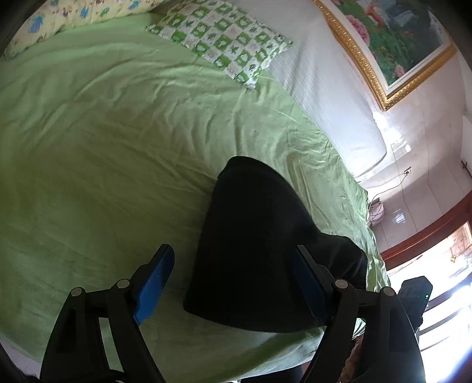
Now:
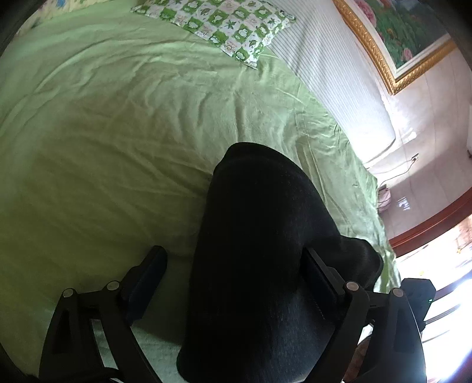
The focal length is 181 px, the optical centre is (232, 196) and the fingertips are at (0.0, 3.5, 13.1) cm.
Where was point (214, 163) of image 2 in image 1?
[217, 171]
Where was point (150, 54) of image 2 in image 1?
[166, 78]
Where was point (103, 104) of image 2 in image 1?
[134, 120]
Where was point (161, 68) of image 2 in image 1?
[176, 92]
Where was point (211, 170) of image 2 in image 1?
[215, 176]
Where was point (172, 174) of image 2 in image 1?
[187, 177]
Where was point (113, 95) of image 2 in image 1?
[141, 113]
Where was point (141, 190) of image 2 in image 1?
[167, 185]
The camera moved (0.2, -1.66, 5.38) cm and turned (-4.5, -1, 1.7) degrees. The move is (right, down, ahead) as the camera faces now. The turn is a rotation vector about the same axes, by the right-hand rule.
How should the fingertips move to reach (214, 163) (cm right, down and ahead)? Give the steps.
Same point in image 1: (217, 171)
Lens distortion: small
Without the rotation = (217, 171) rotated by (4.5, 1, -1.7) degrees = (219, 157)
Disparity in y = 157 - 163 = -6 px, too small to triangulate
Estimated depth: about 16.9 cm
Right of the camera = (x - centre x) * depth / focal length = (214 - 232) * 16.9 / 181 = -1.7 cm
Down from the camera = (y - centre y) * depth / focal length = (163 - 196) * 16.9 / 181 = -3.1 cm
Offset = (right, down, depth) - fingertips = (-1.7, -3.1, 16.9) - (0.0, 3.5, 13.1) = (-1.7, -6.6, 3.8) cm
Between the fingers? no
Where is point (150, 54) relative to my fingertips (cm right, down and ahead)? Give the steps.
Same point in image 1: (166, 78)
Lens distortion: too large to triangulate
Estimated depth: about 17.4 cm
Right of the camera: about -11.4 cm
Down from the camera: about -19.6 cm
Offset = (right, down, depth) - fingertips = (-11.4, -19.6, 17.4) - (0.0, 3.5, 13.1) = (-11.4, -23.1, 4.3) cm
Between the fingers? no
